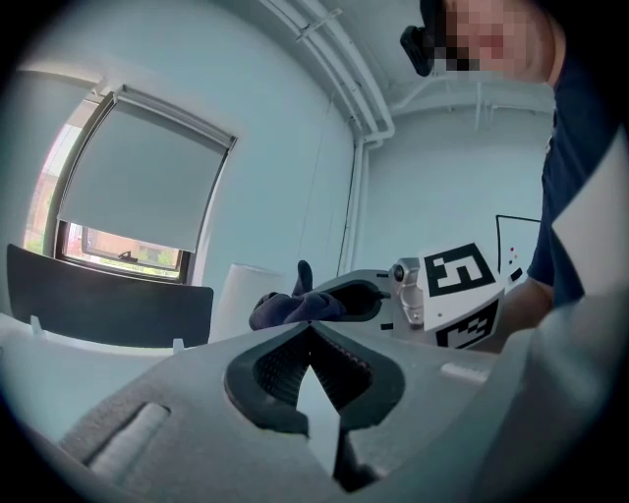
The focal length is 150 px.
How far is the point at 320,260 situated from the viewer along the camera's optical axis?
1101 mm

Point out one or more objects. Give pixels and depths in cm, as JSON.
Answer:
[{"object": "lamp", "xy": [241, 295], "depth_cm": 23.8}, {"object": "cloth", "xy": [286, 309], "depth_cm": 14.1}]

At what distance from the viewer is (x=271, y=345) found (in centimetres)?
6.8

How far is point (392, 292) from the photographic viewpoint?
0.143 metres

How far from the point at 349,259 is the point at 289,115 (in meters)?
1.205

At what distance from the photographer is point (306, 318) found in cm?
13.6

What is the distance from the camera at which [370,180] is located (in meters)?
1.512

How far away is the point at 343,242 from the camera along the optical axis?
1.323 m

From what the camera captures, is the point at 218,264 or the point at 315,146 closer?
the point at 218,264

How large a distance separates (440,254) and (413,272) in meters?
0.031

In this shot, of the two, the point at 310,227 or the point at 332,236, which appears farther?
the point at 332,236

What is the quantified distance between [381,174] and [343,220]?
759mm

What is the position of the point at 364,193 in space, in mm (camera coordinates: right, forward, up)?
(525, 1463, 606)

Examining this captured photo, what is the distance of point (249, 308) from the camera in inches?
9.52

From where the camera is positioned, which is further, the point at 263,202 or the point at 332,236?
the point at 332,236

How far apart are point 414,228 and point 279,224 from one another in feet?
3.898

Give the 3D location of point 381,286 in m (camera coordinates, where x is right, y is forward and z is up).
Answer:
(0.077, 0.158, -0.041)

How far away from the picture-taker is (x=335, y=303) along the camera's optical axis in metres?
0.155
